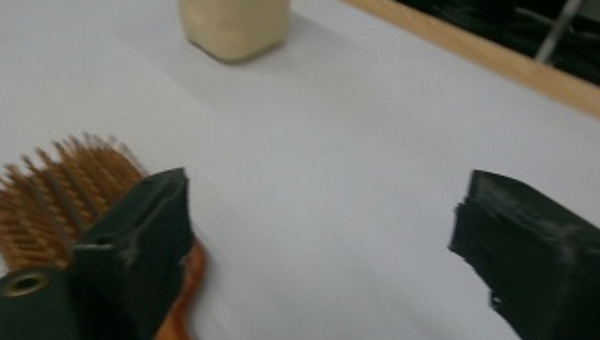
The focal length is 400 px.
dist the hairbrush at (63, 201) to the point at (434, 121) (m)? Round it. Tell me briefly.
It comes to 0.27m.
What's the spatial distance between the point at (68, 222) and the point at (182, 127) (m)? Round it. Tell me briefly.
Around 0.12m.
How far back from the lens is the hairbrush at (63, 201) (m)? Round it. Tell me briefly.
Roughly 0.21m.
